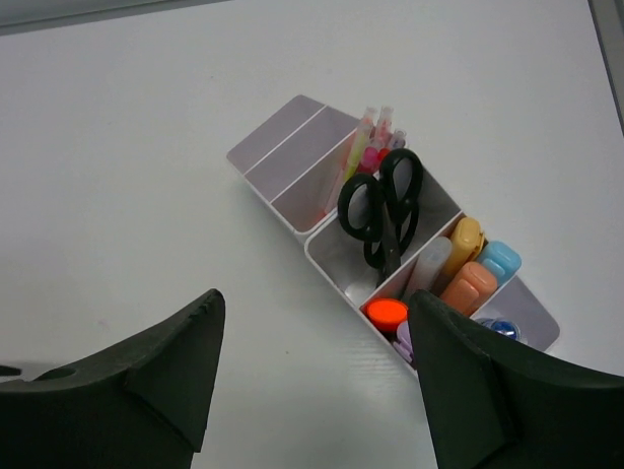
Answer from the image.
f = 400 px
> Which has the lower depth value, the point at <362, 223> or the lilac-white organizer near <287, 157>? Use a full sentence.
Of the point at <362, 223> and the lilac-white organizer near <287, 157>, the lower depth value goes to the point at <362, 223>.
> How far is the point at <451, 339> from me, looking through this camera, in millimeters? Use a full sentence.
Looking through the camera, the point at <451, 339> is about 99 mm away.
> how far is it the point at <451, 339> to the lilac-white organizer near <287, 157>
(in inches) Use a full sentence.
The vector from the point at <451, 339> to the lilac-white organizer near <287, 157> has a length of 10.0 in.
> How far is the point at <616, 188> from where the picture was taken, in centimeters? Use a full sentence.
The distance from the camera to the point at <616, 188> is 34.3 cm.
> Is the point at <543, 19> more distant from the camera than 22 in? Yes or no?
No.
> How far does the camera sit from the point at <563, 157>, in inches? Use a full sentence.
The point at <563, 157> appears at a camera distance of 14.3 in.
